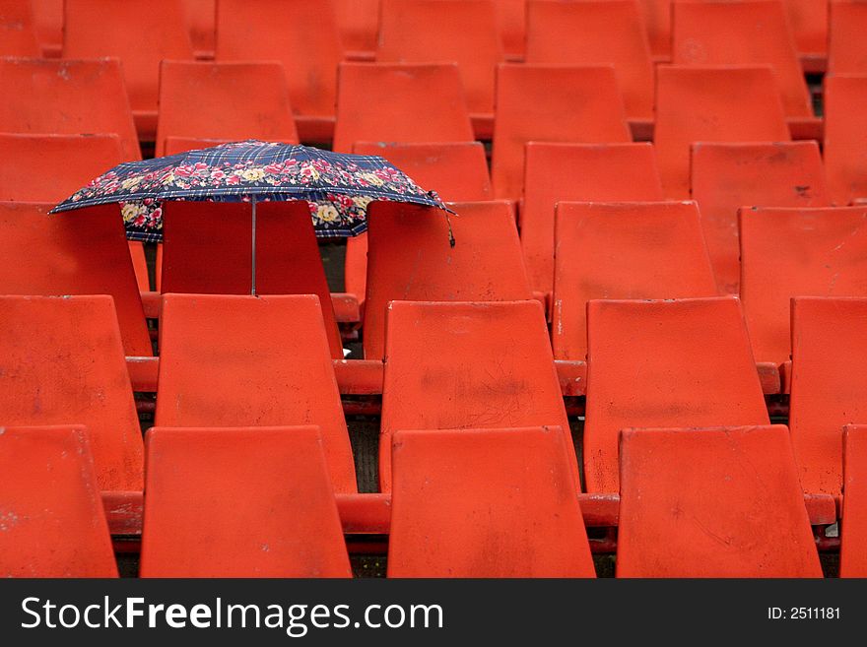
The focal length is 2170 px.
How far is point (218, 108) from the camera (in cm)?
650.5
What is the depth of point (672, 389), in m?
5.162
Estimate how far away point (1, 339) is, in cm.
497.3
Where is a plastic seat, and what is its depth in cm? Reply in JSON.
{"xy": [240, 505], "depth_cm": 438.6}
